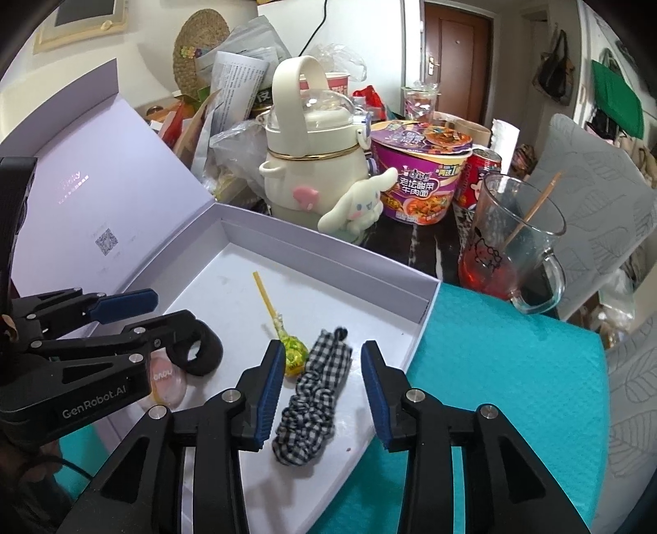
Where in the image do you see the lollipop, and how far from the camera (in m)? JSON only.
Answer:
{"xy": [295, 355], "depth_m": 0.163}

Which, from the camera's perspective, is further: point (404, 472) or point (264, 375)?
point (404, 472)

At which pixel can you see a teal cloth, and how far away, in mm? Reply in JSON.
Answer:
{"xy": [492, 370], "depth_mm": 159}

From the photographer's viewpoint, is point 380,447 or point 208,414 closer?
point 208,414

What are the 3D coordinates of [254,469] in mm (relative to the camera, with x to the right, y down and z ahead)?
(-47, 130, 134)

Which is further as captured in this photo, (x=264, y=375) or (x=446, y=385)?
(x=446, y=385)

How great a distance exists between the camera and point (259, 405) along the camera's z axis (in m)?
0.074

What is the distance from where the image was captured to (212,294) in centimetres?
23.0

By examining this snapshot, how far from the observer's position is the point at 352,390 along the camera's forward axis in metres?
0.166

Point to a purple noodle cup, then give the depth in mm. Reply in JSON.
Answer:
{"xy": [419, 177], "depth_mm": 243}

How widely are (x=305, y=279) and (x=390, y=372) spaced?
0.491 ft

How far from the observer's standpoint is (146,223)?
19.0cm

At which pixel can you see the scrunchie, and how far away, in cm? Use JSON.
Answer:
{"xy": [315, 394], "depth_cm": 14.6}

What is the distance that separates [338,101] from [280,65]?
55 millimetres

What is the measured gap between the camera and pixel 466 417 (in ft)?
0.222

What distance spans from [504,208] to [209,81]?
533mm

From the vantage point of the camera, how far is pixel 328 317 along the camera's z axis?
0.671ft

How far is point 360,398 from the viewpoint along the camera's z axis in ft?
0.531

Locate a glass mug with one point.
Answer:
[513, 238]

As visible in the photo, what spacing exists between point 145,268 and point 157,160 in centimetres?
11.3

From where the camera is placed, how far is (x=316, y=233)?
0.186 meters

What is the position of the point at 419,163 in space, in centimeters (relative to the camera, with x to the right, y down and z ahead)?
(10.0, -12.1, 22.9)
